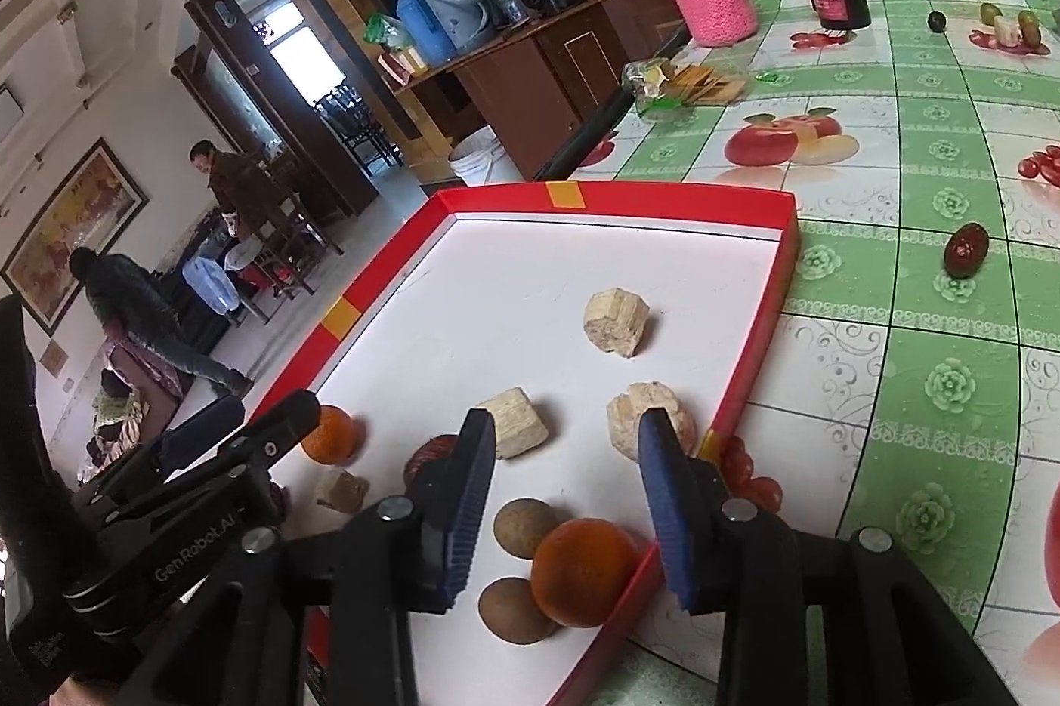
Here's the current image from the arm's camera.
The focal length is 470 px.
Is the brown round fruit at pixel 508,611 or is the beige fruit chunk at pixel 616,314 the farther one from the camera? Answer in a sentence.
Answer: The more distant is the beige fruit chunk.
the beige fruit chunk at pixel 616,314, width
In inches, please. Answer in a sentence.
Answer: My estimate is 1.0 in.
